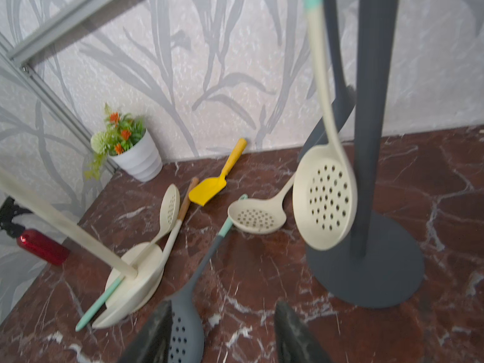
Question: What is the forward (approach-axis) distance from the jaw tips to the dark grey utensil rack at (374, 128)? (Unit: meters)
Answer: 0.11 meters in the pointing direction.

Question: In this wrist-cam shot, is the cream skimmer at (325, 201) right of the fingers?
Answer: Yes.

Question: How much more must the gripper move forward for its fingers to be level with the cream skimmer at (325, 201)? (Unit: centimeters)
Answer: Roughly 9 centimeters.

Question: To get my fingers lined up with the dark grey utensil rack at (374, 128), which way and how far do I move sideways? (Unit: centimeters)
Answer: From here, 12 centimeters to the right.

